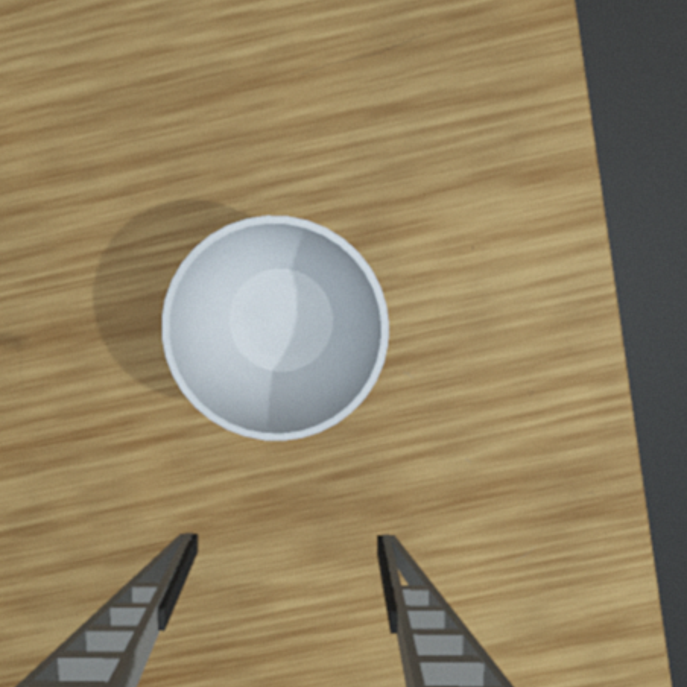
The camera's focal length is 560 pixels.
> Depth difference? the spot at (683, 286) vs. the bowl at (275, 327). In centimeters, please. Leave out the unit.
96.6
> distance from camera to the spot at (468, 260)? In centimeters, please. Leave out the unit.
28.2
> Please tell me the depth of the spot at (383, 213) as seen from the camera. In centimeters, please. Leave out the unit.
27.6
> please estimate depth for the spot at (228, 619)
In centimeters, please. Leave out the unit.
31.0
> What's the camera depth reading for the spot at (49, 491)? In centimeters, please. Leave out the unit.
29.3
